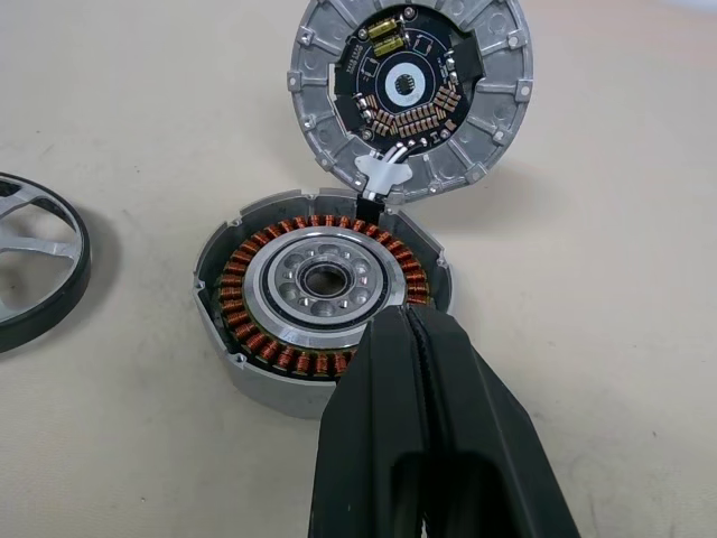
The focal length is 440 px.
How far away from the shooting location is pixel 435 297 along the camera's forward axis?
0.17 m

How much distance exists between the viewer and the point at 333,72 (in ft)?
0.58

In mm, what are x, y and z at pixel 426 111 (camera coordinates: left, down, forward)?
(-29, -62, 174)

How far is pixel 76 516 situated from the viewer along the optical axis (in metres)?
0.13

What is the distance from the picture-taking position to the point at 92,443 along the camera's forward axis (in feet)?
0.46

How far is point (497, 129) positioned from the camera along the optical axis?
165 mm

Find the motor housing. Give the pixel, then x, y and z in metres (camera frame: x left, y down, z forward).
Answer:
[325, 302], at (0.010, 0.012, 0.158)

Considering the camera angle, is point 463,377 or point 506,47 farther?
point 506,47

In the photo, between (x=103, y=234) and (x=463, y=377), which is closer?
(x=463, y=377)

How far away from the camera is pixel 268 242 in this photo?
178 millimetres

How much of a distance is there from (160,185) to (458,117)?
0.496 ft

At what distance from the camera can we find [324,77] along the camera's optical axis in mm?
176

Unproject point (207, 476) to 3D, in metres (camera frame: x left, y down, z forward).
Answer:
(0.045, 0.064, 0.136)

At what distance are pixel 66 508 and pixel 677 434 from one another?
20.4cm

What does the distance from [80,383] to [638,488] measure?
193 millimetres

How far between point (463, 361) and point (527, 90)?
12.6 centimetres

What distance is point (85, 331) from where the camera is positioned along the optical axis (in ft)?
0.55

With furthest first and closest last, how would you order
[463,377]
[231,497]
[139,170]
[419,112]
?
[139,170]
[419,112]
[231,497]
[463,377]
